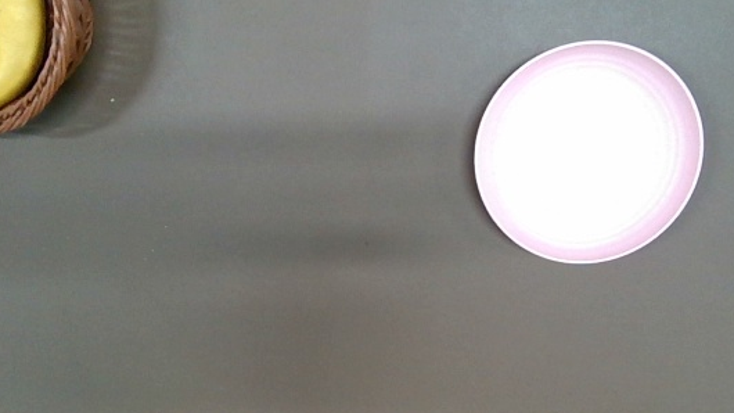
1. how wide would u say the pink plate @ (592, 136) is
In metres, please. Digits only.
0.197
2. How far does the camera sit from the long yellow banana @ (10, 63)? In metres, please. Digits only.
0.464
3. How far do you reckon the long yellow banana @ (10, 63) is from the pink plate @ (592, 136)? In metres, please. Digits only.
0.517
